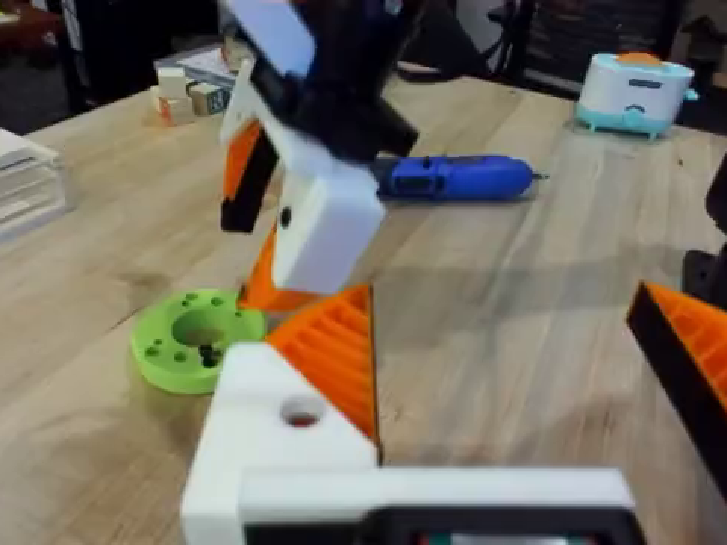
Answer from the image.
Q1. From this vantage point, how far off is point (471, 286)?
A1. 46.7 cm

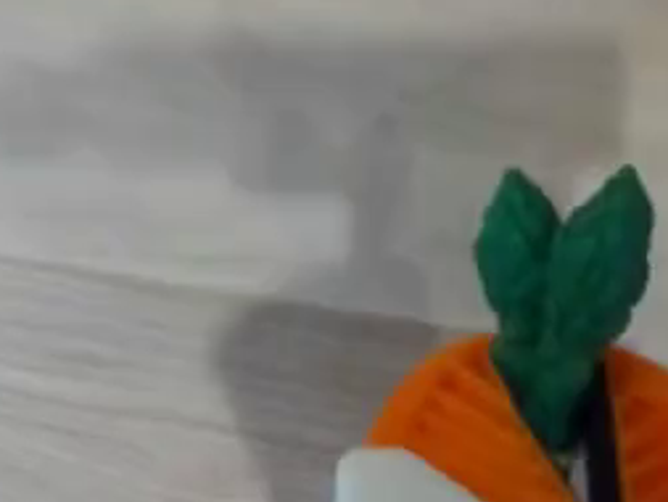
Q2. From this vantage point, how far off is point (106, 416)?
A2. 26.3 cm

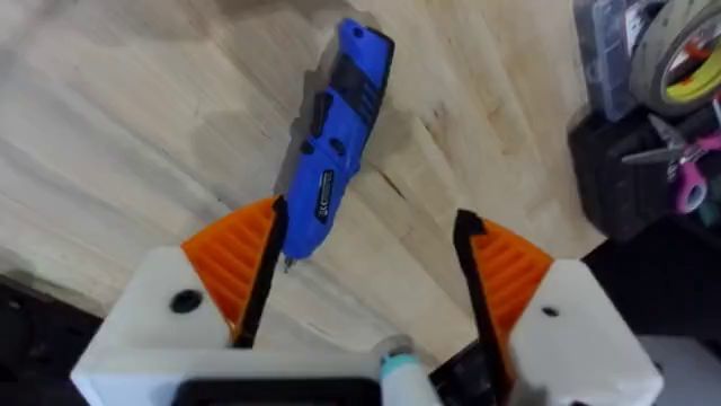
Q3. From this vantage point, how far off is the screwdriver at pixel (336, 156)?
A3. 32.0 cm

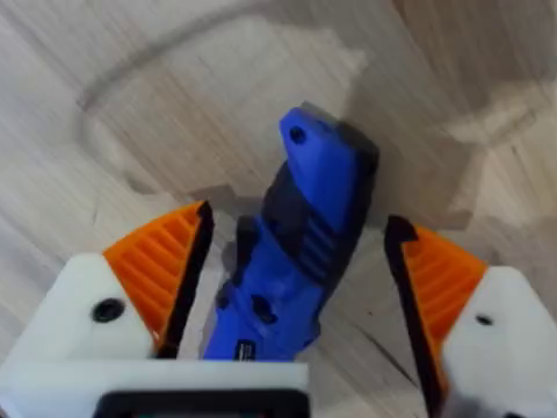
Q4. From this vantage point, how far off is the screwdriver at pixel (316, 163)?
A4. 16.6 cm

